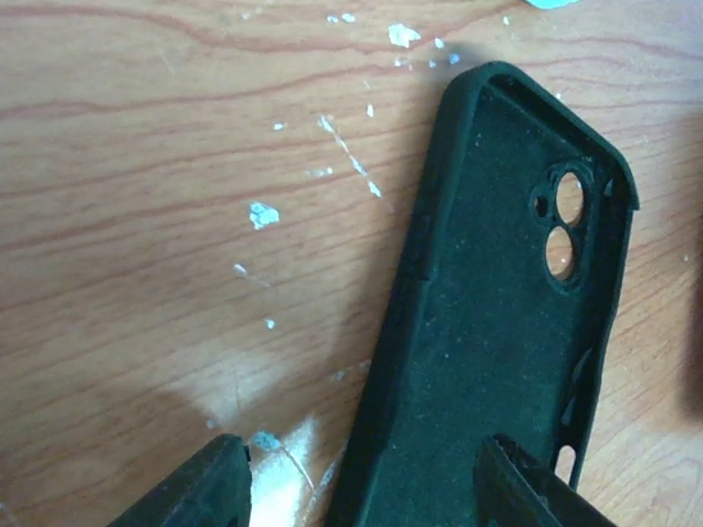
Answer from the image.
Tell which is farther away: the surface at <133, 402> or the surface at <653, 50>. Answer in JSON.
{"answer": "surface at <653, 50>"}
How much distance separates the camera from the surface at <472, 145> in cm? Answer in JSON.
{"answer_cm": 13}
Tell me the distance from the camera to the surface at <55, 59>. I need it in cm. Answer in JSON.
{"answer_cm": 8}
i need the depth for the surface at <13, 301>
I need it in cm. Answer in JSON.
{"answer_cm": 8}
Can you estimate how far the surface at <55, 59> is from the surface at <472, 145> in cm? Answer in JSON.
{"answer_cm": 9}
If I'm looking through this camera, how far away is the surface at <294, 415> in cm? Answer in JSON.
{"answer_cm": 11}
